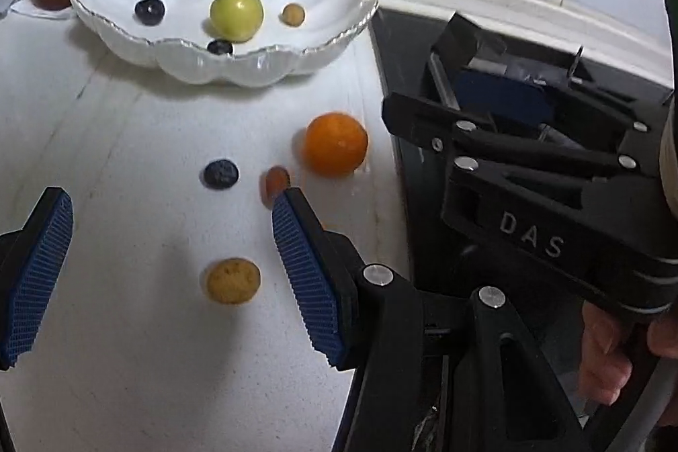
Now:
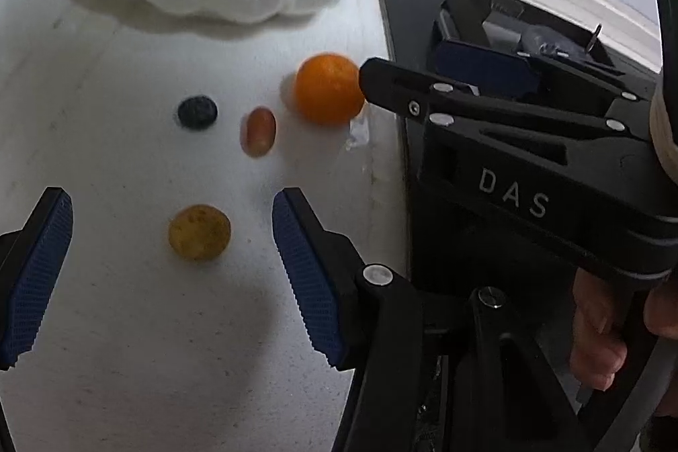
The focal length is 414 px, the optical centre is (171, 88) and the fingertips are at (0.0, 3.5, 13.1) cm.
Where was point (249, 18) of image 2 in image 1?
[260, 83]
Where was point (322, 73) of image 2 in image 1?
[328, 132]
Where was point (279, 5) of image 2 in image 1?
[286, 71]
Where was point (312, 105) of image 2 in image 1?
[320, 161]
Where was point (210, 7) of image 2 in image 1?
[224, 76]
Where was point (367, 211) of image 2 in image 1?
[374, 248]
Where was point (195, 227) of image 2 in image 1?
[230, 277]
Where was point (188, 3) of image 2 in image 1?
[204, 74]
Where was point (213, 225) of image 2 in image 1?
[246, 274]
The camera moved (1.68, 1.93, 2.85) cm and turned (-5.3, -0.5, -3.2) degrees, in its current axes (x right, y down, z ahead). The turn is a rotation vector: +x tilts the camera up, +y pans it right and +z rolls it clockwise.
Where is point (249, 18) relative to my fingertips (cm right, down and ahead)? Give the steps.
Match in image 1: (260, 83)
Lens distortion: small
Without the rotation = (260, 83) rotated by (5.3, 0.5, 3.2) degrees = (265, 50)
Shift in y = 50 - 18 = 32 px
Pixels from centre = 50 - 88 = -38 px
Depth = (focal length × move down - pixels from centre × move ahead) / shift = (414 × 1.93 - (-38) × 2.85) / 32 = (799.02 - (-108.3)) / 32 = 907.32 / 32 = 28.4 cm
Right of the camera = (x - centre x) × depth / focal length = (249 - 171) × 28.4 / 414 = 5.4 cm
Down from the camera = (y - centre y) × depth / focal length = (18 - 88) × 28.4 / 414 = -4.8 cm
From the fingertips = (right, down, depth) - fingertips = (5.4, -4.8, 28.4) - (0.0, 3.5, 13.1) = (5.4, -8.3, 15.3) cm
Between the fingers? no
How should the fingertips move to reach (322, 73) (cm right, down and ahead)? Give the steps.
Match in image 1: (328, 132)
Lens distortion: too large to triangulate
Estimated depth ≈ 22.7 cm
Right of the camera ≈ 8.7 cm
Down from the camera ≈ -0.9 cm
From the fingertips = (right, down, depth) - fingertips = (8.7, -0.9, 22.7) - (0.0, 3.5, 13.1) = (8.7, -4.4, 9.6) cm
Between the fingers? no
